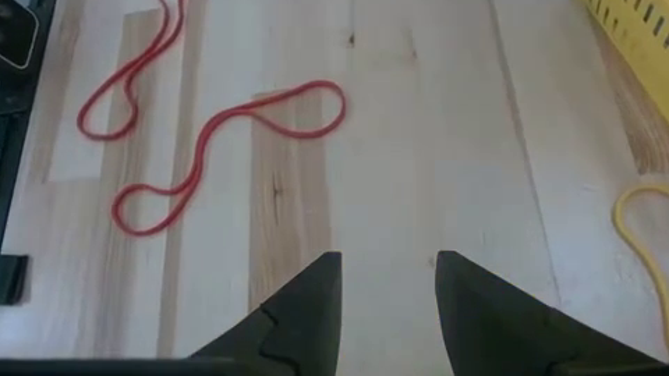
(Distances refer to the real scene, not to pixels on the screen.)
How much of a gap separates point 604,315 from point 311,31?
7.91 inches

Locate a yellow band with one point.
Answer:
(665, 247)

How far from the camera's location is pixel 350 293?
0.200m

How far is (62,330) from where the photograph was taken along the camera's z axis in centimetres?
22.3

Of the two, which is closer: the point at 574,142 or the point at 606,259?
the point at 606,259

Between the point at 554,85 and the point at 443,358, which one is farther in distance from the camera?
the point at 554,85

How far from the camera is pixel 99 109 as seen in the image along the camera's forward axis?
26.8cm

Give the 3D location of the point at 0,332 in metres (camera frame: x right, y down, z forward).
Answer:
(-0.167, 0.072, 0.229)

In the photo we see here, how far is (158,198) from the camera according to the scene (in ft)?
0.782

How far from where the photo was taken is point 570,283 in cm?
18.3

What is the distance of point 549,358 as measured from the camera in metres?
0.059

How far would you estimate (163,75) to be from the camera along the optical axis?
0.267m

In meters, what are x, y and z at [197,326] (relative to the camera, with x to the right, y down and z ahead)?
(-0.063, 0.064, 0.209)

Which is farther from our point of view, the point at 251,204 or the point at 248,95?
the point at 248,95

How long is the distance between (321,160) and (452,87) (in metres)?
0.076

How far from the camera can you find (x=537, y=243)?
0.192 meters

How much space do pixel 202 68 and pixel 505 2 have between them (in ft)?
0.561

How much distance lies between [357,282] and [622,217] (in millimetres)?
117
